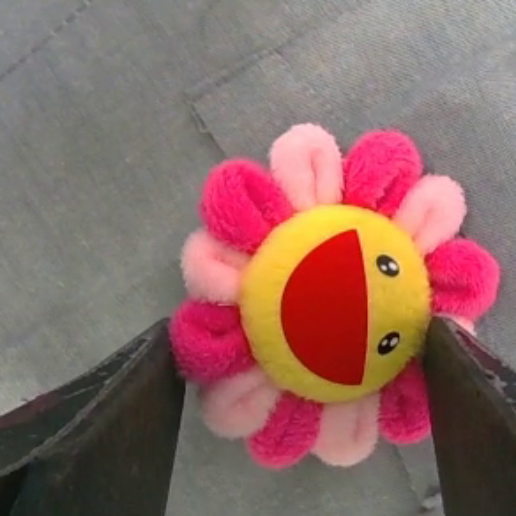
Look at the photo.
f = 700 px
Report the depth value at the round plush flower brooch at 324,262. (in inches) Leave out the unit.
5.3
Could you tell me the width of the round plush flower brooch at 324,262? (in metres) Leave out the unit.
0.060
